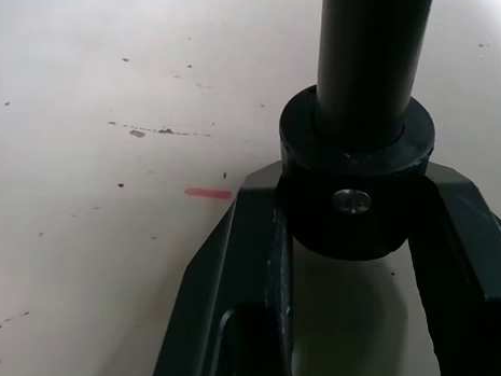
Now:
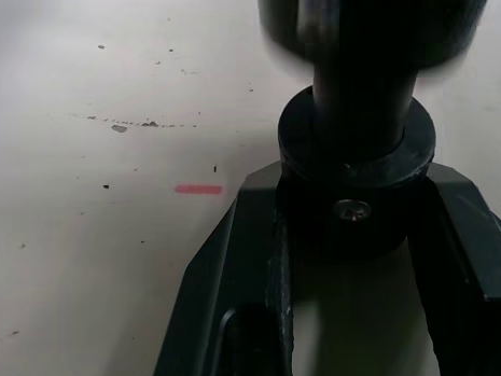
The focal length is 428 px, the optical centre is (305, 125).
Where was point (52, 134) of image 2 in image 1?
[73, 135]
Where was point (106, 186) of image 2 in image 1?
[120, 185]
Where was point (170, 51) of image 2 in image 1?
[189, 67]
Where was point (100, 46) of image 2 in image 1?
[124, 59]
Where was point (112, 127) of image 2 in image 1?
[130, 132]
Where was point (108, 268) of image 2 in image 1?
[117, 260]
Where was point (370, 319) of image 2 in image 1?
[366, 323]
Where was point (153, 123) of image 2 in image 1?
[169, 130]
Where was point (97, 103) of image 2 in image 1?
[117, 110]
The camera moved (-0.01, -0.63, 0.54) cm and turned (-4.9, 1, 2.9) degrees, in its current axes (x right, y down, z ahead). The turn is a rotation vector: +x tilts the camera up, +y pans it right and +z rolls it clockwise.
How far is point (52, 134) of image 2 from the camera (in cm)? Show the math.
Same point in image 1: (73, 135)
Lens distortion: small
With the camera's turn undone = (73, 135) rotated by (4.9, -1, -2.9) degrees = (63, 110)
Disparity in y = 110 − 134 = -24 px
Pixels from centre = 110 − 125 = -15 px
Depth = (focal length × move down − pixels from centre × move ahead) ÷ disparity = (428 × (-0.63) − (-15) × 0.54) ÷ (-24) = (-269.64 − (-8.1)) ÷ (-24) = -261.54 ÷ (-24) = 10.9 cm
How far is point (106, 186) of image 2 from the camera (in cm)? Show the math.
Same point in image 1: (120, 185)
Lens distortion: small
With the camera's turn undone = (120, 185) rotated by (4.9, -1, -2.9) degrees = (115, 158)
Disparity in y = 158 − 186 = -28 px
Pixels from centre = 158 − 125 = 33 px
Depth = (focal length × move down − pixels from centre × move ahead) ÷ disparity = (428 × (-0.63) − 33 × 0.54) ÷ (-28) = (-269.64 − 17.82) ÷ (-28) = -287.46 ÷ (-28) = 10.3 cm
